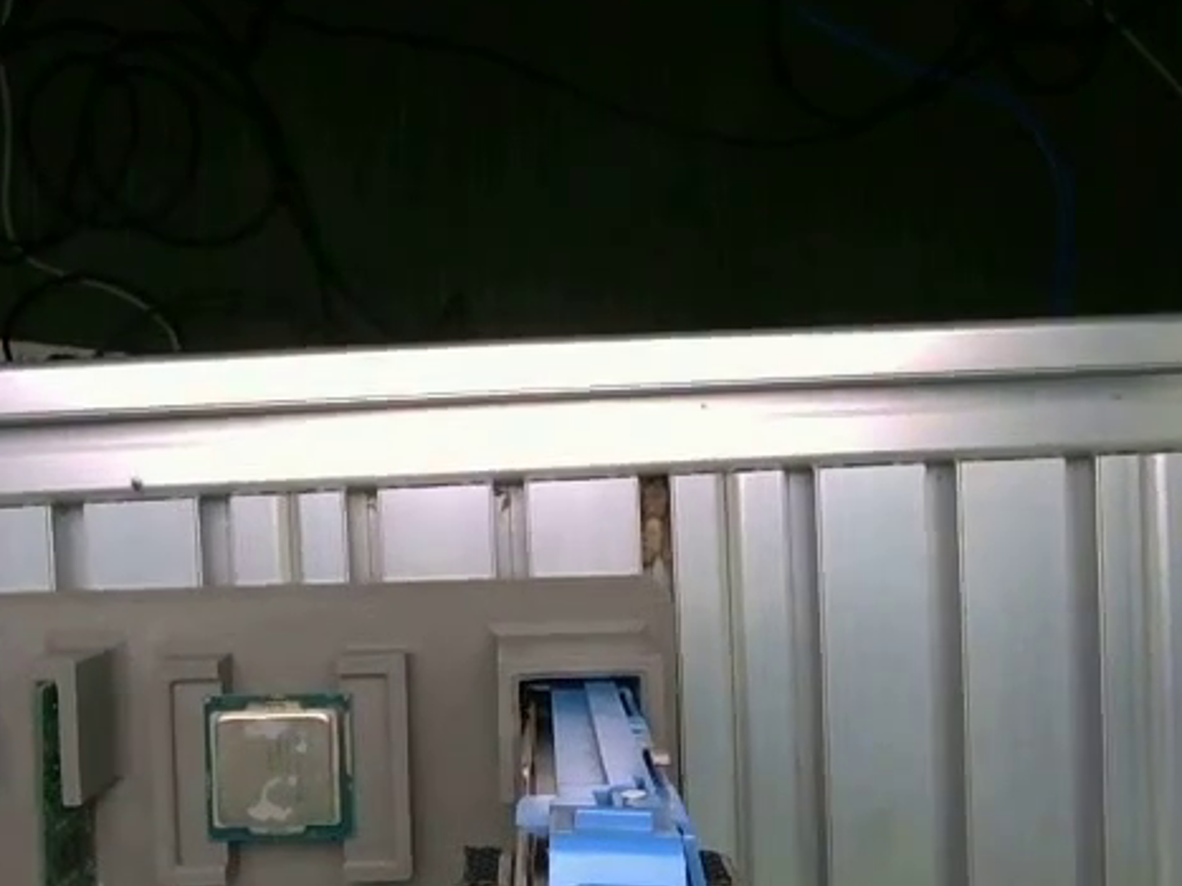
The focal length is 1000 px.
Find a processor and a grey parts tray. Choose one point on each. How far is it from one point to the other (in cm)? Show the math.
Processor: at (277, 770), depth ≈ 25.1 cm
Grey parts tray: at (21, 629), depth ≈ 26.0 cm
Offset across the image ≈ 7.8 cm
Depth offset = 26.0 - 25.1 = 0.9 cm
Total distance = sqrt(offset across the image^2 + depth offset^2) = sqrt(7.8^2 + 0.9^2) = 7.9 cm
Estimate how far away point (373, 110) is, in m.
1.09
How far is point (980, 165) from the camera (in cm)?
111.0
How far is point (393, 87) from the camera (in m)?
1.09
